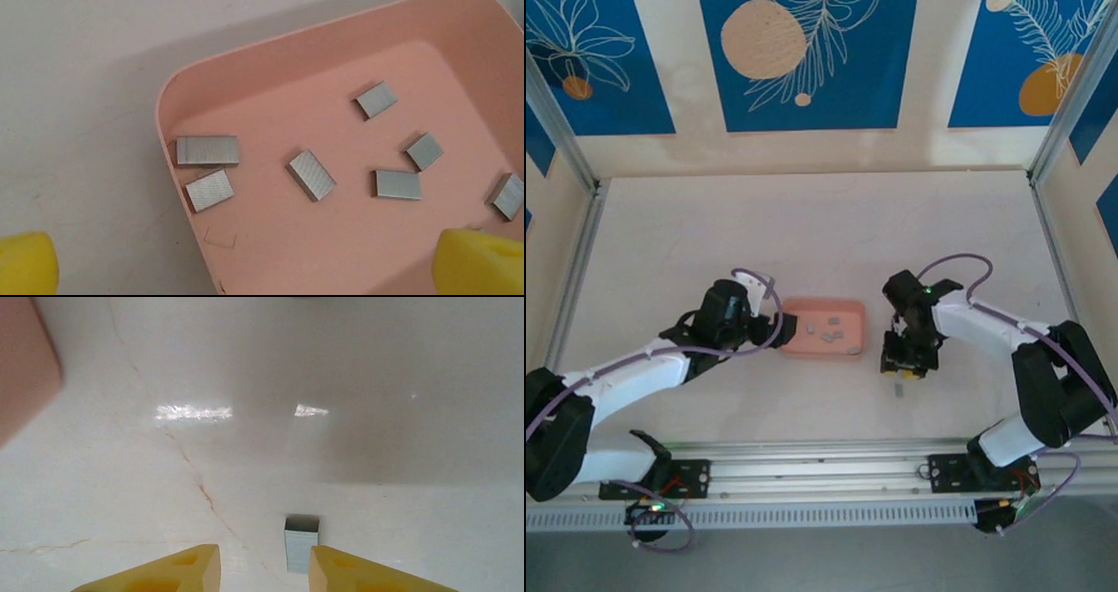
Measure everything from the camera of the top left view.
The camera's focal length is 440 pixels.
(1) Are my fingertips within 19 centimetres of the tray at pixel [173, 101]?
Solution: Yes
